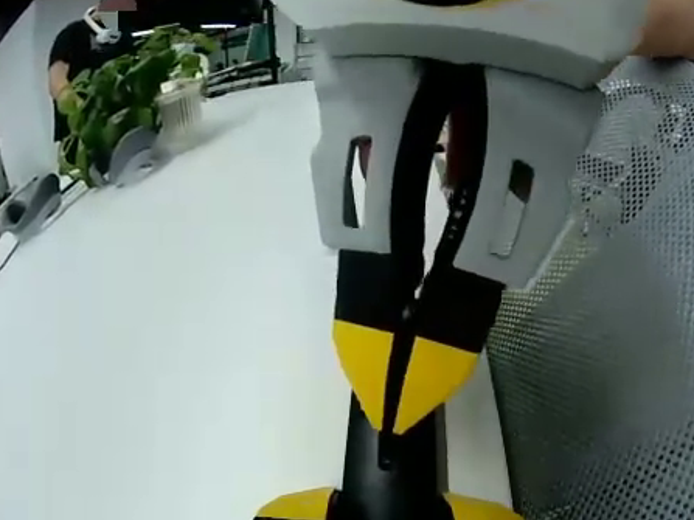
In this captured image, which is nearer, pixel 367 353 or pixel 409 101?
pixel 409 101

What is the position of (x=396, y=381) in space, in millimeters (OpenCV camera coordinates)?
(16, 41, 104)

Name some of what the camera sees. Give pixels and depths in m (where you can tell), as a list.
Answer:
- plant [129,93]
- remote [390,514]: 0.091 m

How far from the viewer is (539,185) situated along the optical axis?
74 millimetres

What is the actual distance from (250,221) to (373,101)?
0.227m

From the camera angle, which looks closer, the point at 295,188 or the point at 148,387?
the point at 148,387

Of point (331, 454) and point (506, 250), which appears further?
point (331, 454)

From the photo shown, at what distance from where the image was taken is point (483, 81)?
0.254ft

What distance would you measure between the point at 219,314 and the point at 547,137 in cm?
19.6

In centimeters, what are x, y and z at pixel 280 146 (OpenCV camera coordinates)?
(-10.3, -17.4, 47.2)

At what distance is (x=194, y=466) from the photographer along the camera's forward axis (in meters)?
0.120

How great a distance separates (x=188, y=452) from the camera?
0.413ft

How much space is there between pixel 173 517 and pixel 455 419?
0.472ft

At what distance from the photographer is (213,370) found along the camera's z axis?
0.541 feet

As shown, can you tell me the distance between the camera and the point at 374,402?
107 mm

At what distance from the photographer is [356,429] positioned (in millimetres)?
121

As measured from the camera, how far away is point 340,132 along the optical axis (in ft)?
0.298

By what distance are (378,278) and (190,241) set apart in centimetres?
23.7
